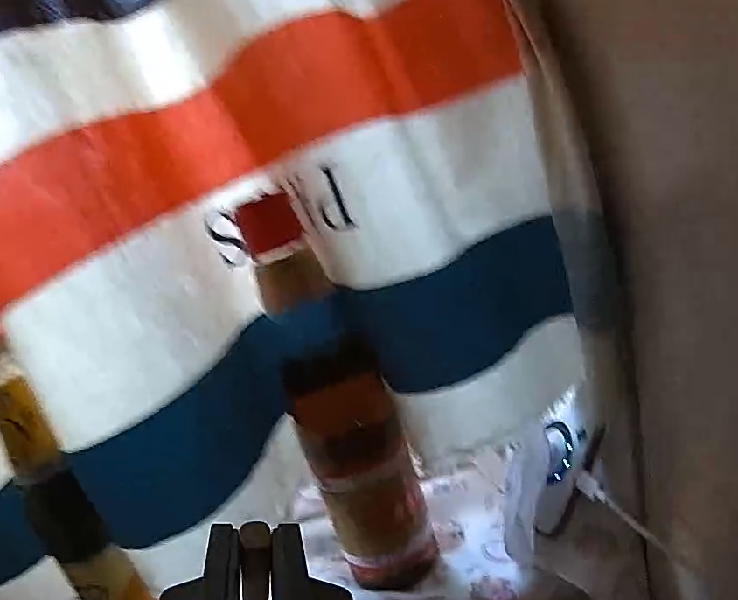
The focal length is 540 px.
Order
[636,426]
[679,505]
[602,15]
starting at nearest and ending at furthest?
1. [602,15]
2. [679,505]
3. [636,426]

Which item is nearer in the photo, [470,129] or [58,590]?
[470,129]

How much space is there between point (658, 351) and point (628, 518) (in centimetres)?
9.5

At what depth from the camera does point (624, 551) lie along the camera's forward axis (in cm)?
29.3

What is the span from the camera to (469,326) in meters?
0.28

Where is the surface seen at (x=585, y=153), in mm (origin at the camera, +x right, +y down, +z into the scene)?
(106, -73, 239)

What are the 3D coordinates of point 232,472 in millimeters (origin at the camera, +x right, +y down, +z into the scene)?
(-71, 90, 265)

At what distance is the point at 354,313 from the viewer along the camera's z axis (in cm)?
29.6

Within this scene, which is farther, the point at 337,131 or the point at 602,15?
the point at 337,131

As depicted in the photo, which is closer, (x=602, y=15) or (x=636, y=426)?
(x=602, y=15)

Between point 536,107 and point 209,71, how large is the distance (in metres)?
0.18

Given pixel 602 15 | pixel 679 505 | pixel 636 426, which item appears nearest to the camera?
pixel 602 15

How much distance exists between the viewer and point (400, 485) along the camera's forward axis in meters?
0.31

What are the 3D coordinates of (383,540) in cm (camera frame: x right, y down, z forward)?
(1.3, 14.6, 30.8)

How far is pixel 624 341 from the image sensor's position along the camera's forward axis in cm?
27.0

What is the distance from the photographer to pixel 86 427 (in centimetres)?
22.7

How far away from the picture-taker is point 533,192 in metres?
0.28

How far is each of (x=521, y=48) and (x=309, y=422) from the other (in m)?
0.24

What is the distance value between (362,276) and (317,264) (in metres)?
0.03

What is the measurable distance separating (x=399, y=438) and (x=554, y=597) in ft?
0.48

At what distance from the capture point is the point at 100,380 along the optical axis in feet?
0.74

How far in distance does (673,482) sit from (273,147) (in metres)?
0.29

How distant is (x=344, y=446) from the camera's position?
30.4cm
